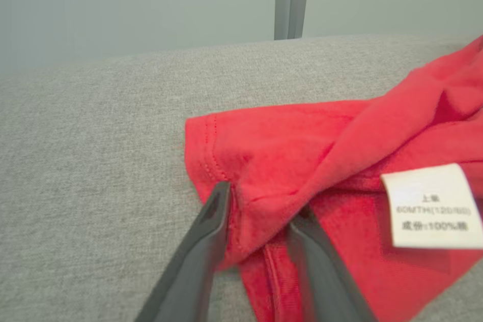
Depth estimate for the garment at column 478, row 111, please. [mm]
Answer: Estimated at 114 millimetres.
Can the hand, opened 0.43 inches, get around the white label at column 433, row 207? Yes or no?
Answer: No.
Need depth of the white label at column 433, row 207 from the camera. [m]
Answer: I'd say 0.078 metres.
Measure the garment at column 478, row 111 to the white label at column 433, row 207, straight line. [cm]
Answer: Estimated: 7.4 centimetres.
